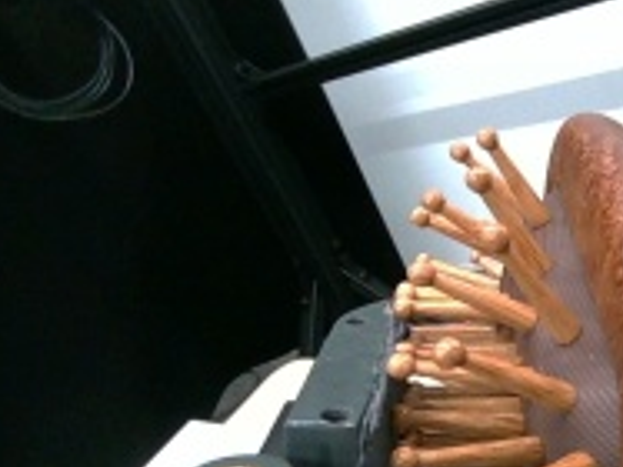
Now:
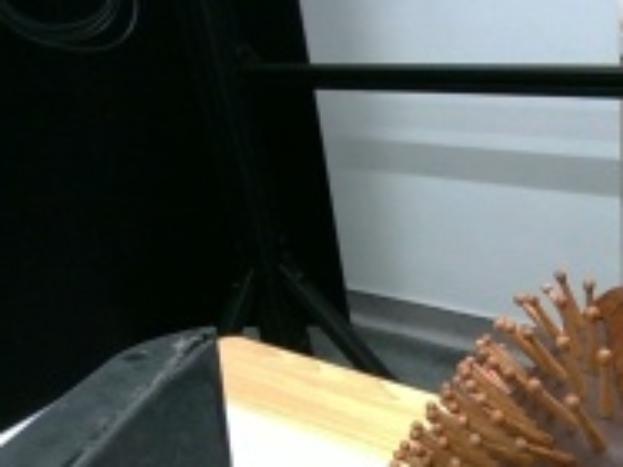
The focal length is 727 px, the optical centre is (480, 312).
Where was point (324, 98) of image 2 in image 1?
[334, 89]
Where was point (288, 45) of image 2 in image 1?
[282, 47]
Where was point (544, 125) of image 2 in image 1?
[564, 47]
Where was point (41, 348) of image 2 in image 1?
[142, 411]
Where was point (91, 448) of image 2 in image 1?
on the gripper
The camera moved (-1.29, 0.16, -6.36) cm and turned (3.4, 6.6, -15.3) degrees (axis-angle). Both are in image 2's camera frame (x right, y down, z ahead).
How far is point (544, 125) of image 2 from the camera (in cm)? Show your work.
Match in image 1: (564, 47)
Lens distortion: small
Without the rotation = (564, 47) rotated by (-3.4, -6.6, 15.3) degrees = (539, 117)
Shift in y = 117 - 125 = -8 px, too small to triangulate
Depth: about 141.2 cm
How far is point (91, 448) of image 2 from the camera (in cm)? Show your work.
Match in image 1: it moves with the camera, so can't triangulate
Depth: about 6.9 cm
